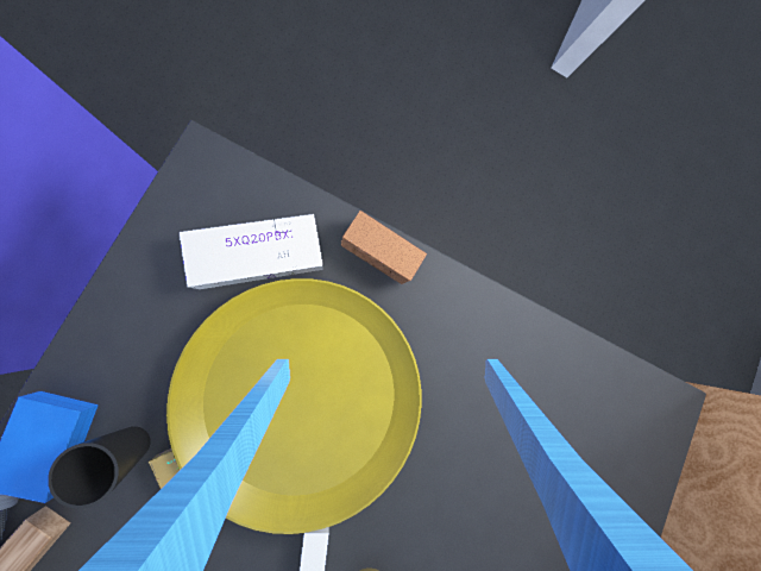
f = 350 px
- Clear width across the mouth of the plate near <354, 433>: 0.260 m
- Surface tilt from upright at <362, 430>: 90 degrees
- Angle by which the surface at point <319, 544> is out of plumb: 90 degrees
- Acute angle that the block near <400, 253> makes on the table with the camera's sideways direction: 32 degrees
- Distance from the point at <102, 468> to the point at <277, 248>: 0.273 m
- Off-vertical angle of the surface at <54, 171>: 0 degrees
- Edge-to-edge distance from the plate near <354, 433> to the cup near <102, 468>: 0.027 m
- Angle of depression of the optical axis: 80 degrees
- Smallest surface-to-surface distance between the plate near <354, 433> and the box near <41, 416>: 0.078 m
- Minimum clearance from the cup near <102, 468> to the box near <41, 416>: 0.024 m
